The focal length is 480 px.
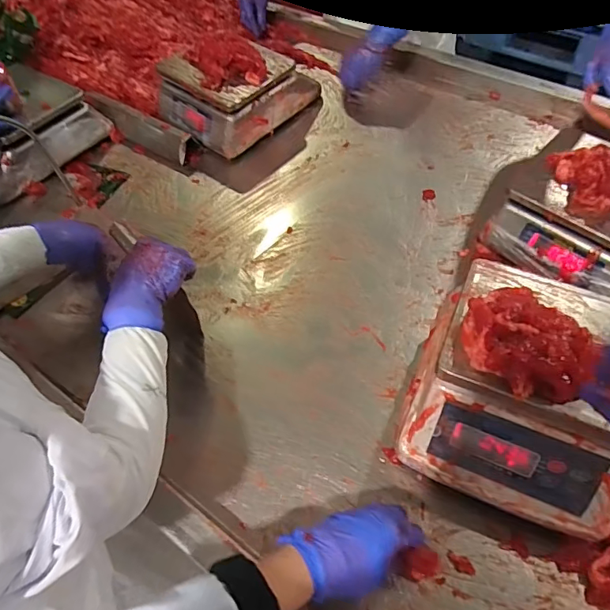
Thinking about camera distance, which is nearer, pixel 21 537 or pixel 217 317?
pixel 21 537

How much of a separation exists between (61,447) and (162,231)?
1.759ft

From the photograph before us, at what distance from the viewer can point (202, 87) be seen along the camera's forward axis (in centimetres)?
89.3

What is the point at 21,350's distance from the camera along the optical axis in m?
0.675

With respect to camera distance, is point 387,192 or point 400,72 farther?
point 400,72

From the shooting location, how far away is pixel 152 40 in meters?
1.086

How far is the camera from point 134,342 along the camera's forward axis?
49.9 centimetres

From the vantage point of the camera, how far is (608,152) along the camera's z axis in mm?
665

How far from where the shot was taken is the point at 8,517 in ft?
1.029

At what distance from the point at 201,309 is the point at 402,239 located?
0.349 metres

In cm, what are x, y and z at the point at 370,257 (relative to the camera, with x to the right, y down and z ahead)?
(10.8, -7.8, 79.0)

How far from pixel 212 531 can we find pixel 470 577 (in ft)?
0.908

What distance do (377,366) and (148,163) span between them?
62.0 cm

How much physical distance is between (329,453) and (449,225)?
44.4 cm

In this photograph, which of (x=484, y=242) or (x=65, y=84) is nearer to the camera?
(x=484, y=242)

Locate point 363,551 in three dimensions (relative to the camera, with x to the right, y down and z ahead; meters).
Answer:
(0.050, 0.214, 0.418)

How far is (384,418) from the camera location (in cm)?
61.7

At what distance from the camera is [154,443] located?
1.525 ft

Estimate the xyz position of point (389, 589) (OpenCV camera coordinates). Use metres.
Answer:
(0.089, 0.300, 0.507)

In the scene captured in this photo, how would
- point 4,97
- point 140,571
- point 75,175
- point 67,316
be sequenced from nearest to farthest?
point 140,571 → point 67,316 → point 4,97 → point 75,175

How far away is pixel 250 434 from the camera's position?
1.994 ft

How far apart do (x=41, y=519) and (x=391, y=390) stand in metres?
0.426

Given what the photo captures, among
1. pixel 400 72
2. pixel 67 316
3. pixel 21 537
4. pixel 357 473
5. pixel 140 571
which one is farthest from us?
pixel 400 72
